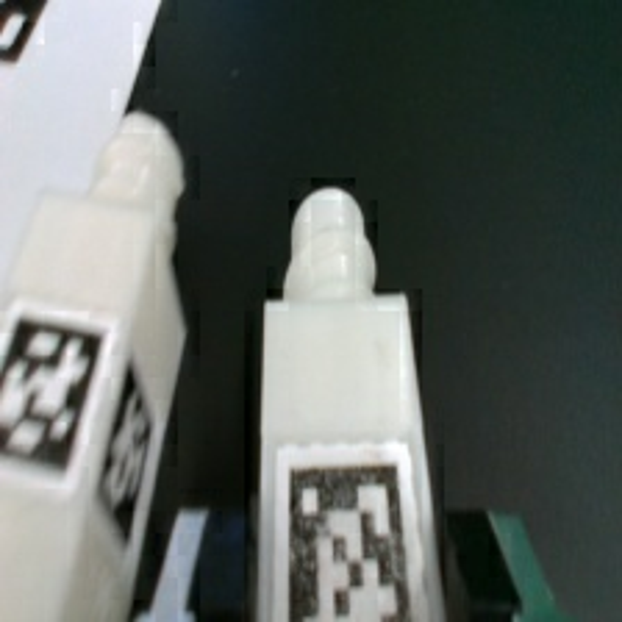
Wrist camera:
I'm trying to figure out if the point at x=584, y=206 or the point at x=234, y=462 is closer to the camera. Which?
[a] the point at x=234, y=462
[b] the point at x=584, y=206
a
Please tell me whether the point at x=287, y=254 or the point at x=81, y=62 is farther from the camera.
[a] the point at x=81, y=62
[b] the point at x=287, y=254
a
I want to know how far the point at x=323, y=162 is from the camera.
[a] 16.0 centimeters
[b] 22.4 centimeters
a
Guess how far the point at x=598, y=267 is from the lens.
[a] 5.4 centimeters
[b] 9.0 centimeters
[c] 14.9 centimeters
c
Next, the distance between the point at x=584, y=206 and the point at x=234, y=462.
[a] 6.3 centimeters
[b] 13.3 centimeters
b
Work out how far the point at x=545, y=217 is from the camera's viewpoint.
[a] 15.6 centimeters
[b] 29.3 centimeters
a
